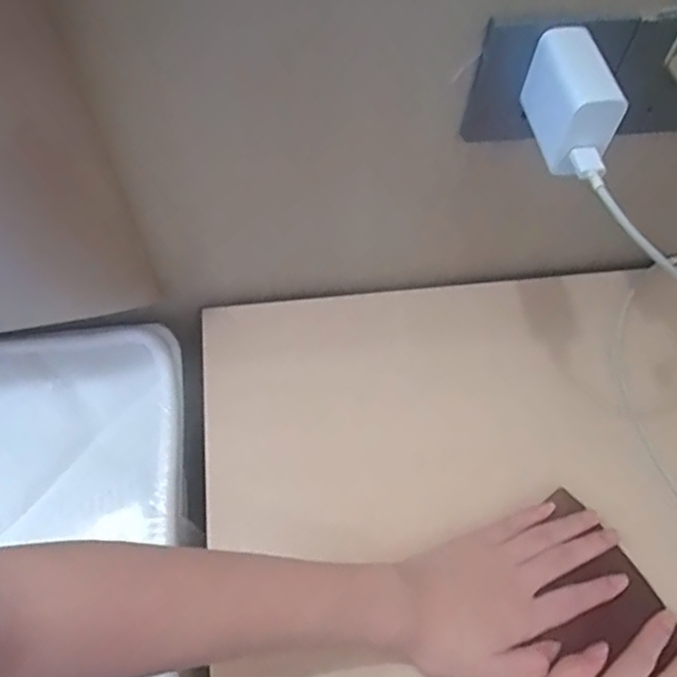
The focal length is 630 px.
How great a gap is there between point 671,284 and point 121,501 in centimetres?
47.9

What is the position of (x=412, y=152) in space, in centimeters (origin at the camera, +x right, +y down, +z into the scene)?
(5.2, -13.0, 43.9)

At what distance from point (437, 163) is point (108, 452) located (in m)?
0.32

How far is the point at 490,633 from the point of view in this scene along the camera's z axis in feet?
1.27

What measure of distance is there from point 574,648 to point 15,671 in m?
0.32

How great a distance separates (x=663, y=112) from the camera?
0.41m

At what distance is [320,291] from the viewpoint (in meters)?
0.53

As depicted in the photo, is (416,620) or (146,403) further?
(146,403)

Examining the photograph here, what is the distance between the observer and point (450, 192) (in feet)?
1.55

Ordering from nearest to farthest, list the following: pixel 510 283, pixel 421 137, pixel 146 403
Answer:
pixel 421 137 < pixel 146 403 < pixel 510 283

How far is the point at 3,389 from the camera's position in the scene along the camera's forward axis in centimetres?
48.5

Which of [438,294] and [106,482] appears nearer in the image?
[106,482]

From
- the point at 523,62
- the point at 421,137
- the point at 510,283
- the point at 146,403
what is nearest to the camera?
the point at 523,62

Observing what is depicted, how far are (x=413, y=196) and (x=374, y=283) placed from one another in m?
0.09

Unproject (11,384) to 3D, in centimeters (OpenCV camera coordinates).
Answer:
(-25.0, 3.5, 48.7)

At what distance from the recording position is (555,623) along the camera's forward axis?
400mm

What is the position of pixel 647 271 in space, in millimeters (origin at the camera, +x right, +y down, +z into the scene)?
(275, -60, 555)

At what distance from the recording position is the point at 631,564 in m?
0.43

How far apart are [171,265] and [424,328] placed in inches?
8.28

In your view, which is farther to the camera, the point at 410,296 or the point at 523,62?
the point at 410,296

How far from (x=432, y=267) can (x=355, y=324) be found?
8.3 cm

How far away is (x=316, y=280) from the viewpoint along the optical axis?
0.53 m

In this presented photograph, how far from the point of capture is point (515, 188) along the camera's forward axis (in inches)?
18.63
